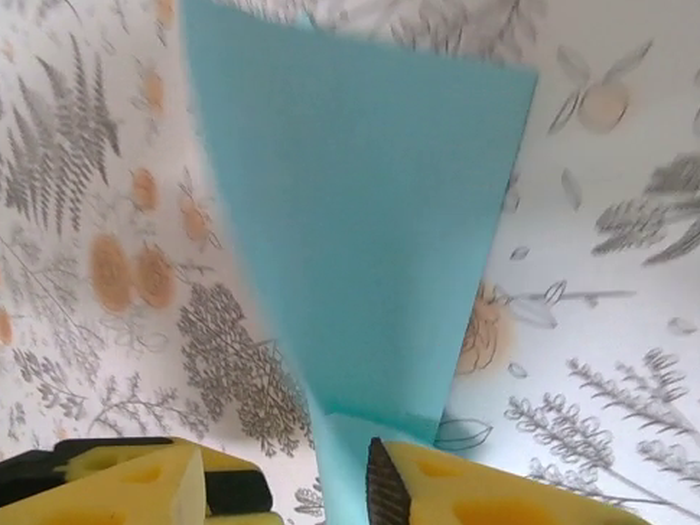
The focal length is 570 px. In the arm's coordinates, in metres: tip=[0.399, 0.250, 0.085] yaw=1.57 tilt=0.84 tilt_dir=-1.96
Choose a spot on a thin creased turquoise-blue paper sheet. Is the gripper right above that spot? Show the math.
Thin creased turquoise-blue paper sheet: at (362, 156)
Where the gripper would land: (495, 357)
Error right in the image ≈ -0.040 m
Error up in the image ≈ 0.052 m
Image right, in the arm's axes = (cos(yaw), sin(yaw)) = (cos(1.57), sin(1.57)) = (0.001, 1.000)
Image up, in the arm's axes = (-sin(yaw), cos(yaw)) = (-1.000, 0.001)
Move = error right × image right + error up × image up = -0.040 × (0.001, 1.000) + 0.052 × (-1.000, 0.001) = (-0.052, -0.040) m
Goal = tip + move = (0.399, 0.250) + (-0.052, -0.040) = (0.347, 0.210) m
Length of the move = √((-0.052)² + (-0.040)²) = 0.066 m
Lined up (within 0.02 m)? 0.066 ≥ 0.02, so no
